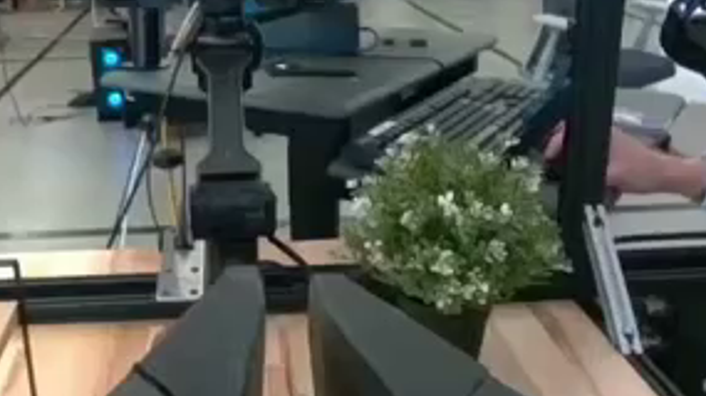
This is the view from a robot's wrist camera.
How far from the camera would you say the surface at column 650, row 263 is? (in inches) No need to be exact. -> Roughly 39 inches from the viewpoint.
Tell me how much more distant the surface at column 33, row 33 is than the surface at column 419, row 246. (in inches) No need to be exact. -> By about 159 inches.
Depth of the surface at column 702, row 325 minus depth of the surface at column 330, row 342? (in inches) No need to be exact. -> It's 35 inches deeper.
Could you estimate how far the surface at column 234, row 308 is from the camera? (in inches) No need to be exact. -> 4 inches, roughly.
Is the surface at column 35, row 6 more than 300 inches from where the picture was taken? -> no
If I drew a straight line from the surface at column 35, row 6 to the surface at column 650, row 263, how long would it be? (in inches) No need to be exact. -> I'd say 173 inches.
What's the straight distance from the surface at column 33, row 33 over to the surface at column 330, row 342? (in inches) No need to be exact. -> Estimated: 191 inches.
